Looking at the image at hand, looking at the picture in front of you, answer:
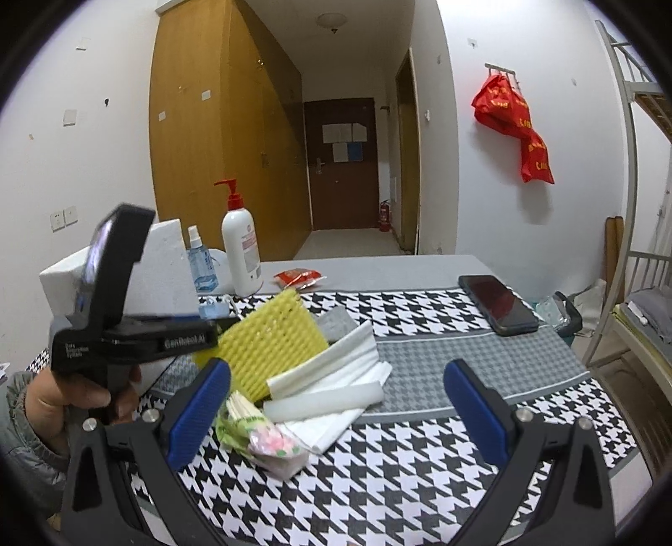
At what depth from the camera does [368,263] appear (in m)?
0.523

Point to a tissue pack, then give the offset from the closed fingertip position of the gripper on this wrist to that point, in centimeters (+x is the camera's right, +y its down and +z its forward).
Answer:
[265,437], offset (-5.0, 6.7, 2.0)

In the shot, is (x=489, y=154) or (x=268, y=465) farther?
(x=489, y=154)

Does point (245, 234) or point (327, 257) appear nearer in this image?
point (245, 234)

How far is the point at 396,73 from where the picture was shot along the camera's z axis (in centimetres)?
202.4

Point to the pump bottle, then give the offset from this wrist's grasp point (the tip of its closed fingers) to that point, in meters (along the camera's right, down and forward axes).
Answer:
(242, 252), offset (-0.153, -0.090, 0.264)

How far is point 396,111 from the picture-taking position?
240.1 centimetres

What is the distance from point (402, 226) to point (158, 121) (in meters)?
2.553

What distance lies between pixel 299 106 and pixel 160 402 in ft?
12.338

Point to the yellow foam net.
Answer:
(273, 340)

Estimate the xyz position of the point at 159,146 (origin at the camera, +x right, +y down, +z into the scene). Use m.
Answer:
(-1.146, -0.903, 1.194)

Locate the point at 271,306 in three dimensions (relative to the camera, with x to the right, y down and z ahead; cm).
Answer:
(-5.5, 1.8, 21.4)

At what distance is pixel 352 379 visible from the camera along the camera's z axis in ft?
0.728

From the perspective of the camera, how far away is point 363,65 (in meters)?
2.756

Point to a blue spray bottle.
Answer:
(200,261)

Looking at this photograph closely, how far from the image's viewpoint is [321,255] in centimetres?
287.3

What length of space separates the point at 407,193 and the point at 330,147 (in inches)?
61.83

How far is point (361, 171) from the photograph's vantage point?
3528mm

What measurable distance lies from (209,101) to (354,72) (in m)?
2.897

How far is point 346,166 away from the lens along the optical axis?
3.509 metres

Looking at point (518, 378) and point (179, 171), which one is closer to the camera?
point (518, 378)
